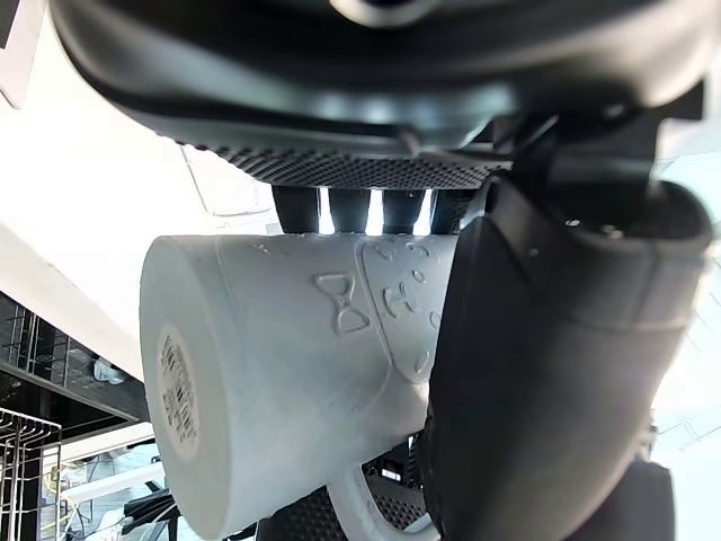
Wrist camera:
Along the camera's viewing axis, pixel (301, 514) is 10cm out.
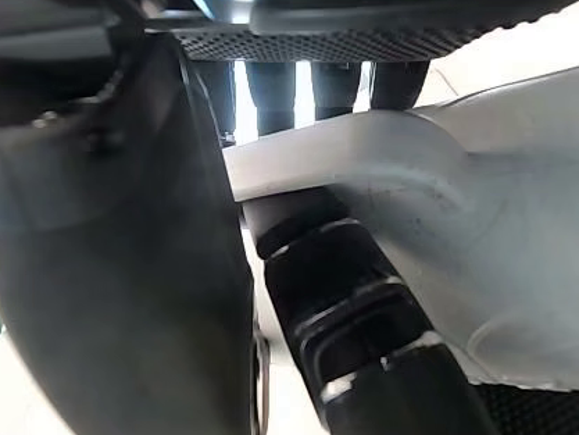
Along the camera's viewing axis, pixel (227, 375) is 7cm out.
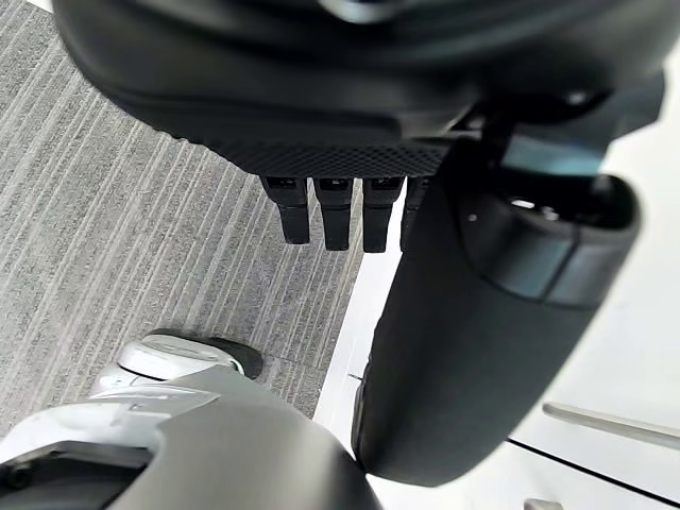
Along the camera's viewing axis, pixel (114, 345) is 52cm out.
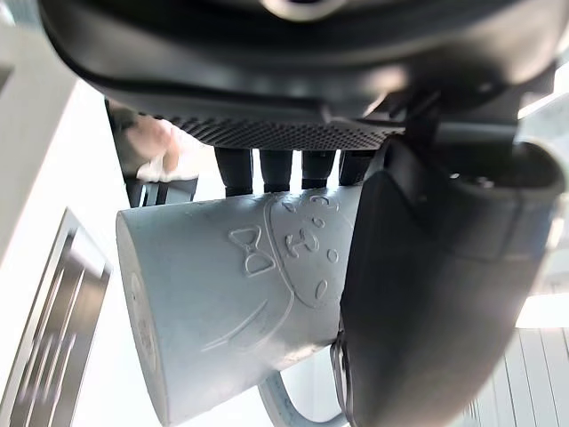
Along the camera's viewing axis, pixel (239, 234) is 9cm out.
